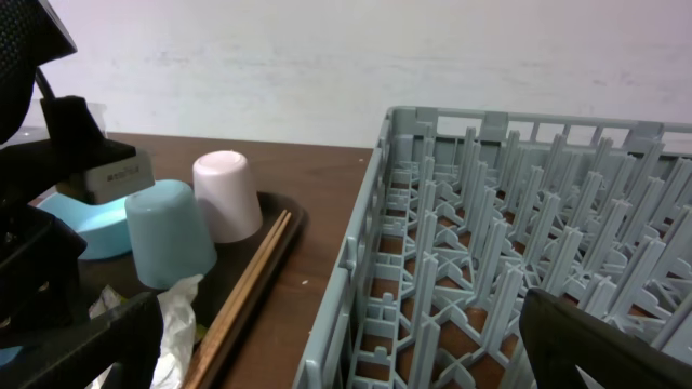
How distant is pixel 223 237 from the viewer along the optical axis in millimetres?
379

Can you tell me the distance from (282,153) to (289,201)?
161mm

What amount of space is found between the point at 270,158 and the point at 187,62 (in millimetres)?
226

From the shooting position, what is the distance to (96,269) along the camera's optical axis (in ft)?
1.145

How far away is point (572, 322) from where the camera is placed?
0.077 m

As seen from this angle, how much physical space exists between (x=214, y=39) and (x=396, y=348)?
1.803ft

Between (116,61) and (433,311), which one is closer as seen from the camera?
(433,311)

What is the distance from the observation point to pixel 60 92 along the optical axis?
67.8 cm

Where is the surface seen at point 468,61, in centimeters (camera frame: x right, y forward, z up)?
(19.0, 52.6, 19.8)

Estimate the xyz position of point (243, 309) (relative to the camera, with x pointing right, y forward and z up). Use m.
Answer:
(-0.085, 0.301, -0.101)

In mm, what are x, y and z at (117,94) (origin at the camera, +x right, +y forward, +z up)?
(-426, 658, 186)

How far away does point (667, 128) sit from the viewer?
1.443 ft

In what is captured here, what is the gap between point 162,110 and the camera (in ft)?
2.162

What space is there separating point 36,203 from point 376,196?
0.436 m

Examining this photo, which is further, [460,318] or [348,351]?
[460,318]

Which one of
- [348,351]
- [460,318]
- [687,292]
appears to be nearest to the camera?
[348,351]

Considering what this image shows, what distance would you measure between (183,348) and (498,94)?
53.1 centimetres

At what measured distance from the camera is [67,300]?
7.96 inches

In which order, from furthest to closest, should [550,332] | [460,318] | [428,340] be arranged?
[460,318]
[428,340]
[550,332]

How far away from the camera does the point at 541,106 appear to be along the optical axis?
0.538m

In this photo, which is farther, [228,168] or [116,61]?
[116,61]

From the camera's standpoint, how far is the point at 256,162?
1.880 feet

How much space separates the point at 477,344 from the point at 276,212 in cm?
26.8
